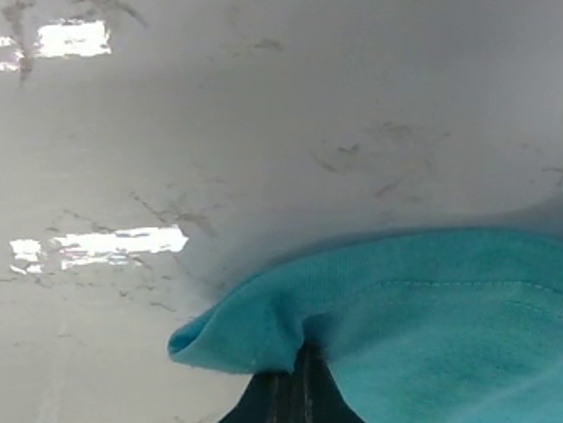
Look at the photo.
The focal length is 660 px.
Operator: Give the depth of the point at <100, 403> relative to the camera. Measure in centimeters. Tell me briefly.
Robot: The point at <100, 403> is at a depth of 15.2cm.
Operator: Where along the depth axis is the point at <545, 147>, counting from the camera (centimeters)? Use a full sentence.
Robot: The distance between the lens and the point at <545, 147> is 11.6cm.
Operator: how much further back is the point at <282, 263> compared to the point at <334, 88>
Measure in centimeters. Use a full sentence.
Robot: How much farther the point at <282, 263> is than the point at <334, 88> from the camera: 2.2cm.
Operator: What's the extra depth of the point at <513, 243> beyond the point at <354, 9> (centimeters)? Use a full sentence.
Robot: The additional distance from the camera to the point at <513, 243>, beyond the point at <354, 9>, is 2.9cm.
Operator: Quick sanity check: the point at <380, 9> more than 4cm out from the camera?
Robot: yes
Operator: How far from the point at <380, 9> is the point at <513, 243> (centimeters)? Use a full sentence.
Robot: The real-world distance between the point at <513, 243> and the point at <380, 9> is approximately 5.5cm.
